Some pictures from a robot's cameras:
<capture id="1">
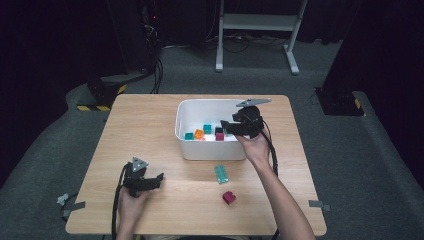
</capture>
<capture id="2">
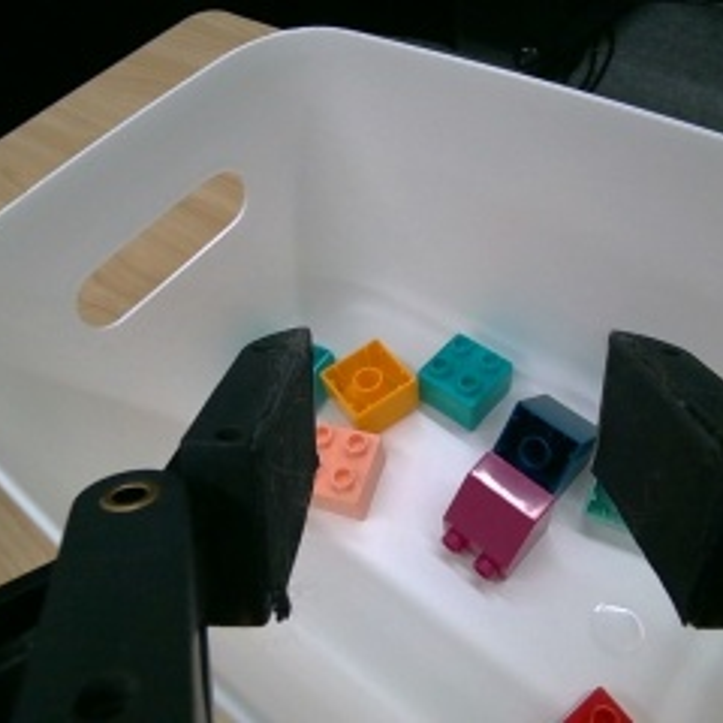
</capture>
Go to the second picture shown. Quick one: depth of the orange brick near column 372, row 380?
29.7 cm
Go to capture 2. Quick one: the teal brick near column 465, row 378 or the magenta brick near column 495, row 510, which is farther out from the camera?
the teal brick
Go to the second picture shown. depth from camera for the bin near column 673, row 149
19.0 cm
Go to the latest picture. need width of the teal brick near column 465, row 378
3.6 cm
